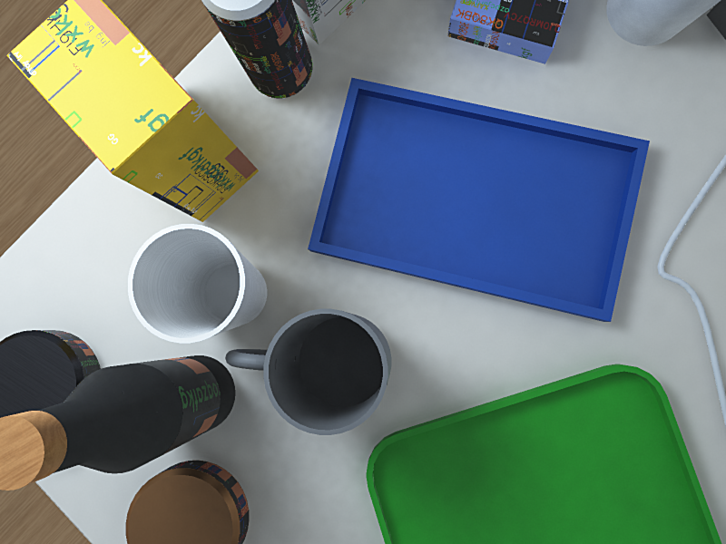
Tell me how far into the scene the bottle at pixel [117, 419] sits, measured from the camera. Measure in mm. Just the number.
307
The surface at [335, 200] — depth? Measure in mm. Just the number.
483
whats closer to the camera the box at pixel [131, 109] or the surface at [604, 83]
box at pixel [131, 109]
